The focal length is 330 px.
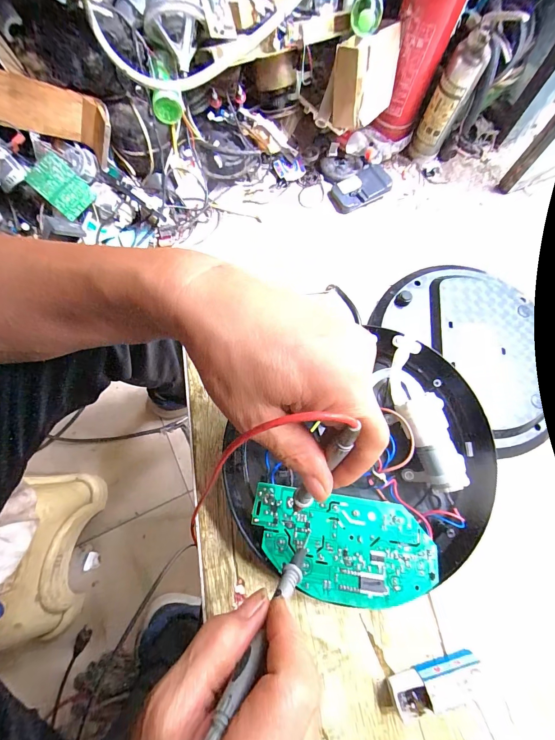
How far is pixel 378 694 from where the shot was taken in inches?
10.23

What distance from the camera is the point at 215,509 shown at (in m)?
0.294

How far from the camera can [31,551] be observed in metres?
0.528

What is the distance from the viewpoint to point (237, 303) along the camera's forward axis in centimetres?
14.6

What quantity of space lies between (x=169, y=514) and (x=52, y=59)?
1029 millimetres

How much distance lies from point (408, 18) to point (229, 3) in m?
0.409

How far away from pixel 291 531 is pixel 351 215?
976 millimetres

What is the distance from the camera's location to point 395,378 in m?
0.285

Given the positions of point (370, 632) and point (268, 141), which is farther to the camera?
point (268, 141)

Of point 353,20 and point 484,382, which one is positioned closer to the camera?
point 484,382

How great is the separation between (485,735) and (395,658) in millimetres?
83

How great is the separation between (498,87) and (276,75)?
66.5cm

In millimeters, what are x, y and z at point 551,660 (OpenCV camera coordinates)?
(240, 256, 288)

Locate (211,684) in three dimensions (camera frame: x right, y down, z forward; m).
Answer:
(-0.032, 0.152, 0.159)

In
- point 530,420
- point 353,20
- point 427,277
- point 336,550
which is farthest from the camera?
point 353,20

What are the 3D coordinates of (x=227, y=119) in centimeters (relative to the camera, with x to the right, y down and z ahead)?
(-13.5, -68.3, 87.9)

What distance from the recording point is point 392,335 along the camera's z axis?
0.934 feet

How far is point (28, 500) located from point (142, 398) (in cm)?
31.3

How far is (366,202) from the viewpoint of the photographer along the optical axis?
97.8 centimetres

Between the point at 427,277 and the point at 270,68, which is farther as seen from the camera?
the point at 270,68

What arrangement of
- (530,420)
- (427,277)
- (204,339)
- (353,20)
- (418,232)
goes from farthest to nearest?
1. (418,232)
2. (353,20)
3. (427,277)
4. (530,420)
5. (204,339)

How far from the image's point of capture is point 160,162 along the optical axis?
87.2cm

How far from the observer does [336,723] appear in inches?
9.97
